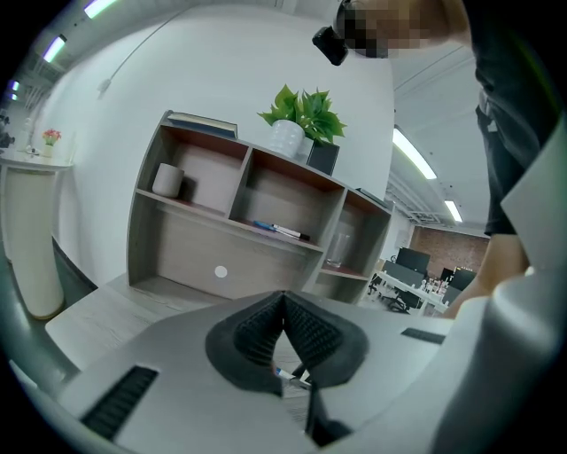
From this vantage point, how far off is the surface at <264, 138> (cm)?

Roughly 43.7 cm from the viewpoint.

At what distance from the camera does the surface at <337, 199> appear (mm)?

About 405 mm from the camera.

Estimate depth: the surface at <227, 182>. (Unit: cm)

44.1 cm or so.

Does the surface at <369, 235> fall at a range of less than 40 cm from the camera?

no

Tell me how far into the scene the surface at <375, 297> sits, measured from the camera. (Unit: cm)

The surface at <375, 297> sits about 270.7 cm away.

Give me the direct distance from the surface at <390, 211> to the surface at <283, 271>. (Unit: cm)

About 48.5 cm, straight-line.

